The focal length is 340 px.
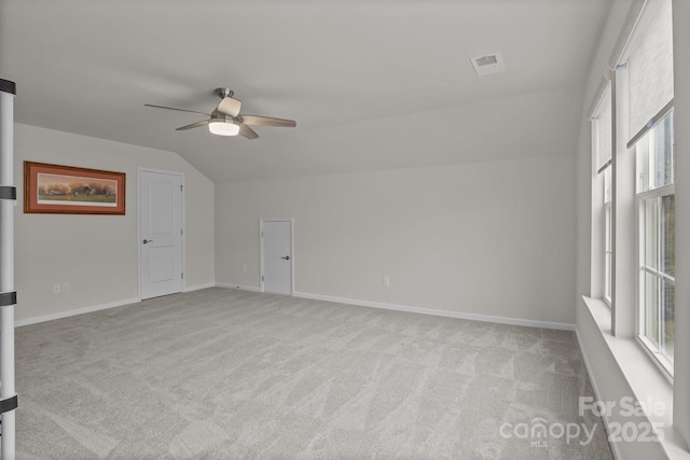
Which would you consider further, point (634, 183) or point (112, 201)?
point (112, 201)

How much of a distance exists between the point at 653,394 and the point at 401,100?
309 centimetres

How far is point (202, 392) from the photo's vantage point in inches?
103

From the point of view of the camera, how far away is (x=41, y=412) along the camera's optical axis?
2355 millimetres

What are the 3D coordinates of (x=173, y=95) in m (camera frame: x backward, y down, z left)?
(-3.45, -1.38, 1.75)

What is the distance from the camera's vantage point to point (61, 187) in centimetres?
479

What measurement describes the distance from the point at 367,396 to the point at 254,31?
108 inches

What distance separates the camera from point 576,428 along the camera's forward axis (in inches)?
83.9

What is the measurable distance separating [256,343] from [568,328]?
3682 millimetres

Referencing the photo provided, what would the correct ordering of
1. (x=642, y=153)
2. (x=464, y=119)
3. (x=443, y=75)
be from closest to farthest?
(x=642, y=153)
(x=443, y=75)
(x=464, y=119)

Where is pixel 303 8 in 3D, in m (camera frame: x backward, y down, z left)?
(-2.08, -1.37, 0.26)

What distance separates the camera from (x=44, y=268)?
462cm

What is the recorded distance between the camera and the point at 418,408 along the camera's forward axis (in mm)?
2373

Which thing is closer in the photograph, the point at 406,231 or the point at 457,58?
the point at 457,58

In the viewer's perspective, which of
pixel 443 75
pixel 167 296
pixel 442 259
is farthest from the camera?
pixel 167 296

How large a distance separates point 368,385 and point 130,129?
462cm

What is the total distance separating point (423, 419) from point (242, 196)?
5.51m

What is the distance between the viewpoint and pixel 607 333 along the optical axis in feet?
7.23

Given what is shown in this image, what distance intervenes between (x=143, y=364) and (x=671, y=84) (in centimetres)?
411

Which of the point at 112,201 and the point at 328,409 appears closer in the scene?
the point at 328,409

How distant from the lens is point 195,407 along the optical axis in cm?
240

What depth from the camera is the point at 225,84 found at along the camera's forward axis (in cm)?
317

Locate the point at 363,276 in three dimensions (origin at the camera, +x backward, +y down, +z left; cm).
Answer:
(-543, 75, -30)
